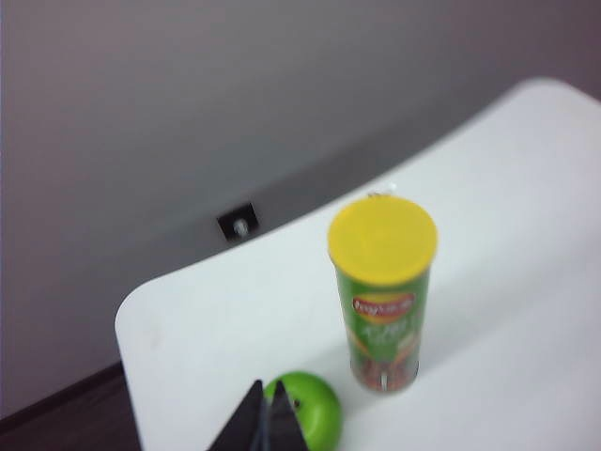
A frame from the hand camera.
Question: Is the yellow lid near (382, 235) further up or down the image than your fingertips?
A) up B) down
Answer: A

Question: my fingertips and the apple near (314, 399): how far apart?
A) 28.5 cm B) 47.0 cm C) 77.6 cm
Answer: A

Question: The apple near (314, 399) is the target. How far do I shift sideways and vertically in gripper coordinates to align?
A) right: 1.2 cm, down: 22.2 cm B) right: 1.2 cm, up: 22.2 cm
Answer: A

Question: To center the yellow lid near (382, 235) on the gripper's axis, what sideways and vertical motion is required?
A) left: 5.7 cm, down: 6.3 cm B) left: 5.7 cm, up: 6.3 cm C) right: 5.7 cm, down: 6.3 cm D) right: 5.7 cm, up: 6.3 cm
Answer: C

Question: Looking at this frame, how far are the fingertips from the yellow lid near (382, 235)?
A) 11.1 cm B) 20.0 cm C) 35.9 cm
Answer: B

